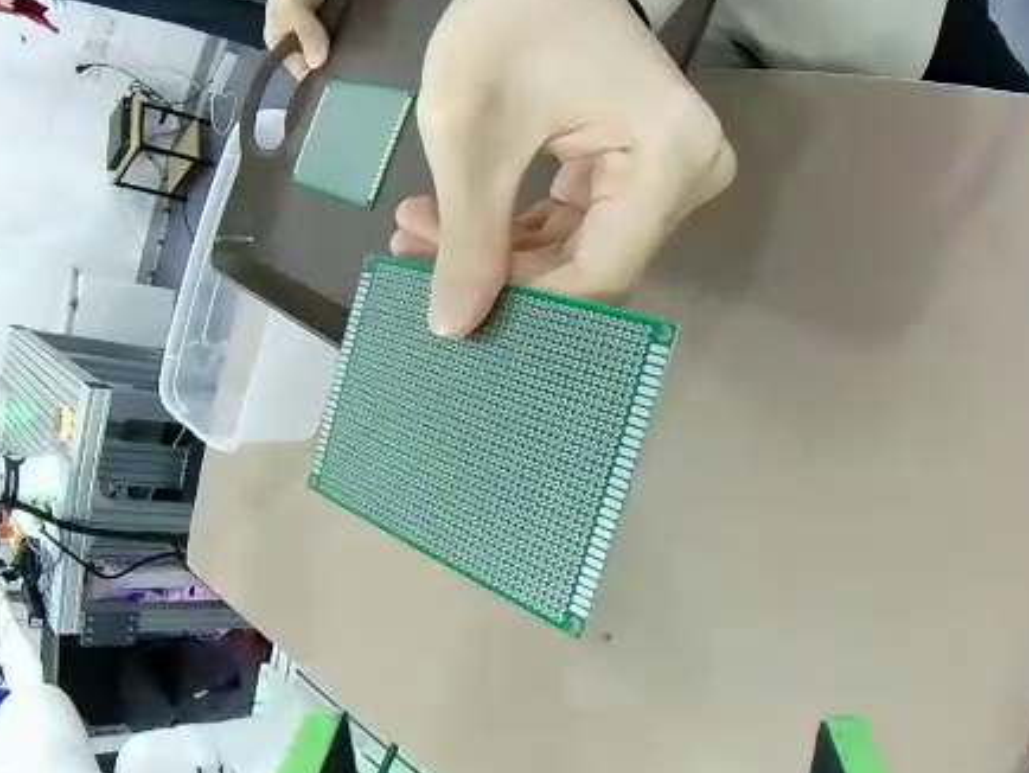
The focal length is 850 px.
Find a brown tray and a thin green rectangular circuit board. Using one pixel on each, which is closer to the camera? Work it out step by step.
Brown tray: pixel (297, 245), depth ≈ 55.3 cm
Thin green rectangular circuit board: pixel (487, 446), depth ≈ 24.8 cm
Depths: 24.8 < 55.3
Answer: thin green rectangular circuit board
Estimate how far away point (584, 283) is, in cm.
24.7
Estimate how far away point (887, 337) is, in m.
0.47
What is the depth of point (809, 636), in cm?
49.5
